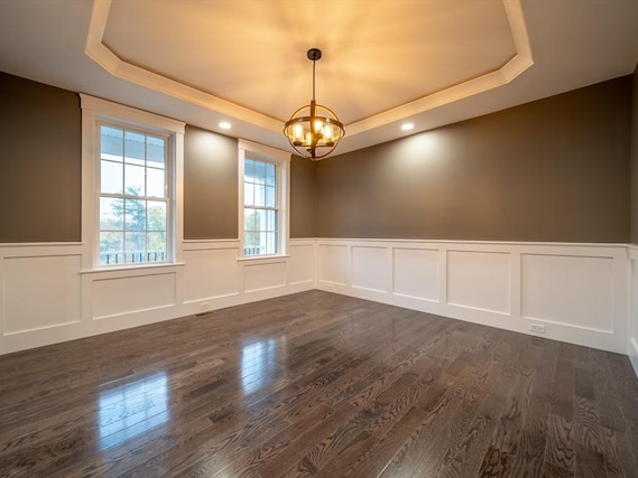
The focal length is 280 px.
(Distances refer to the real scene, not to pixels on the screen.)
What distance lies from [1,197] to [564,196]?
5457mm

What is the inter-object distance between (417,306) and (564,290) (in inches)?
63.0

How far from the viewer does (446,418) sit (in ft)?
5.80

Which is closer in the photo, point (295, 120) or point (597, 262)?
point (295, 120)

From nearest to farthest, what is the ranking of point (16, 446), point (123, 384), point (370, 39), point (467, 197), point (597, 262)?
point (16, 446) → point (123, 384) → point (370, 39) → point (597, 262) → point (467, 197)

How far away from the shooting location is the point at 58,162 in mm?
2727

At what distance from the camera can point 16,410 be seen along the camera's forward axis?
1.68 meters

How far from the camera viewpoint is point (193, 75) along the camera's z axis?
111 inches

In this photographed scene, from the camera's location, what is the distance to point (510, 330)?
3.32 m

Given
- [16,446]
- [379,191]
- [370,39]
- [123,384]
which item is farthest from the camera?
[379,191]

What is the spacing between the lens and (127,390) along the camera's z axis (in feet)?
6.33

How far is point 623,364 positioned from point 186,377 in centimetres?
362

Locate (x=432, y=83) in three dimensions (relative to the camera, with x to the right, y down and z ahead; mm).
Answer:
(1193, -1658, 3074)

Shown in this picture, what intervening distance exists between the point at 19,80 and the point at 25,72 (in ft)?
0.44

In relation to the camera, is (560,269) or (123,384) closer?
(123,384)

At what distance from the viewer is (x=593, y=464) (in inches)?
57.6

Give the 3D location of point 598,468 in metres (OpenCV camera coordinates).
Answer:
(1.34, 1.11, 1.44)

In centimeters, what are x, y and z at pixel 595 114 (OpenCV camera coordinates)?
(266, -120, 287)

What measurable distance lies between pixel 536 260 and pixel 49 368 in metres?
4.74

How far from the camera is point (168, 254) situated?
3.63m

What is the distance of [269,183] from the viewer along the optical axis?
193 inches

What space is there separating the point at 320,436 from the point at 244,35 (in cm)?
291
